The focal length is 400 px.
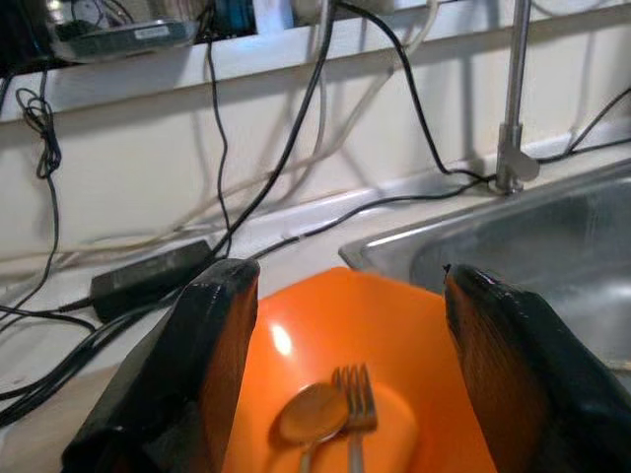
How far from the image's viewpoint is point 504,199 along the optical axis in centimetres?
52.4

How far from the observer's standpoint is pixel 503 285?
0.083 m

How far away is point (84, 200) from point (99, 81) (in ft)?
0.436

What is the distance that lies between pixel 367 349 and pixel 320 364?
0.036 meters

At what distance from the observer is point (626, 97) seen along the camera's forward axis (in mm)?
629

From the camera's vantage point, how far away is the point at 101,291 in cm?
42.1

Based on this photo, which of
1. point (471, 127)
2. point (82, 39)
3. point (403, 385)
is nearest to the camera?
point (403, 385)

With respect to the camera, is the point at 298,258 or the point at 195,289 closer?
the point at 195,289

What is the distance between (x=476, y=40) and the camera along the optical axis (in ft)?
1.641

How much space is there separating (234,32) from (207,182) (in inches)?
6.83

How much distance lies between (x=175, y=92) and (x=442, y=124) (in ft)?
1.129

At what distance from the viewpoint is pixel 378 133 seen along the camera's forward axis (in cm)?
51.4

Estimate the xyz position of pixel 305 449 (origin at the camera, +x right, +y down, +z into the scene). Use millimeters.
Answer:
(-7, 123, 240)

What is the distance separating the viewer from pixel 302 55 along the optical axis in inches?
16.29

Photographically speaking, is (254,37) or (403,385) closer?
(403,385)

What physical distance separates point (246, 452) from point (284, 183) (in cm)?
33.3

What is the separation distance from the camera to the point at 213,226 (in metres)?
0.478

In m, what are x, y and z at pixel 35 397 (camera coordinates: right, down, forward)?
(-0.239, 0.128, 0.335)

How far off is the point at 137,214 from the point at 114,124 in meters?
0.103

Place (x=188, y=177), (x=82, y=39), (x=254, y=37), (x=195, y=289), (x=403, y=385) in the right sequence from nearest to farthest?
(x=195, y=289) → (x=403, y=385) → (x=82, y=39) → (x=254, y=37) → (x=188, y=177)

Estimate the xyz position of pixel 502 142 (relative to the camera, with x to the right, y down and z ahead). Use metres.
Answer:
(0.244, -0.136, 0.518)

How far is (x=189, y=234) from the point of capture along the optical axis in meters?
0.475

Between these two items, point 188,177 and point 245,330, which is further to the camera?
point 188,177
